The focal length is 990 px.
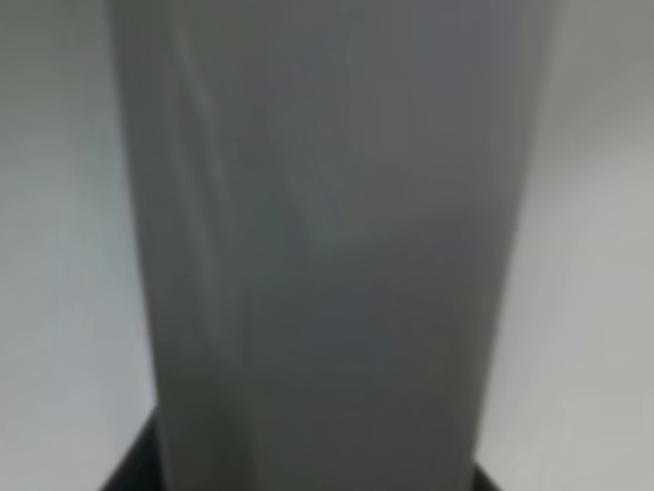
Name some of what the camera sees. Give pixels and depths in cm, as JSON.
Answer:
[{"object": "carton", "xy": [344, 139], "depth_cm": 14.3}]

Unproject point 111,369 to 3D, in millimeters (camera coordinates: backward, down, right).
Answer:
(-163, 20, -35)

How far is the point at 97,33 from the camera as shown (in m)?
0.133

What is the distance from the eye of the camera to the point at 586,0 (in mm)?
134

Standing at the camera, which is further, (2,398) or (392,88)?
(2,398)

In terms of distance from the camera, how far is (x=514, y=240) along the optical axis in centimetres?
15.4

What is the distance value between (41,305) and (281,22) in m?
0.060

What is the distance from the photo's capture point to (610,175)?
14.7cm

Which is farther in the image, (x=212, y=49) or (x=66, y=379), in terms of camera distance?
(x=66, y=379)

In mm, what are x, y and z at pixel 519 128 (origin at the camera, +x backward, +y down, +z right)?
(-144, -17, 27)

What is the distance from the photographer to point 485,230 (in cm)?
15.2

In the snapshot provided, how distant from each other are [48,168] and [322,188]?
0.040 m

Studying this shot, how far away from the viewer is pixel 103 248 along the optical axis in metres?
0.151

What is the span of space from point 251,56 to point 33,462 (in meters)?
0.082

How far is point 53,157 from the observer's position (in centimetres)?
14.3

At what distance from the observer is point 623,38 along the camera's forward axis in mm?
136

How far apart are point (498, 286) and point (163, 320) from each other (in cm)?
5.3

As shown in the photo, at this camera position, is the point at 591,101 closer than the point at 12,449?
Yes
